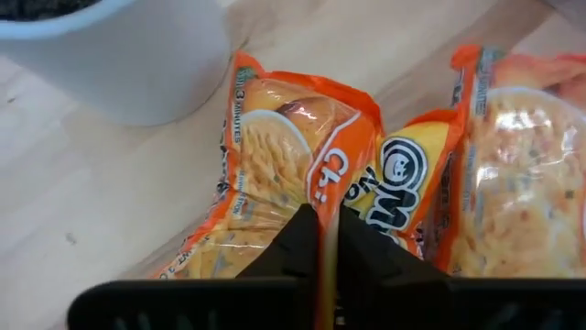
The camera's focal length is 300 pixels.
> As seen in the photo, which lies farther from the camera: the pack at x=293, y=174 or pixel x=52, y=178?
pixel x=52, y=178
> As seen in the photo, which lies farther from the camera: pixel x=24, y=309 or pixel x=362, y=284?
pixel x=24, y=309
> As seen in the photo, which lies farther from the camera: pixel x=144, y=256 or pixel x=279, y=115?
pixel x=144, y=256
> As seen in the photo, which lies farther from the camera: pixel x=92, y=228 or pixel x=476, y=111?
pixel x=92, y=228
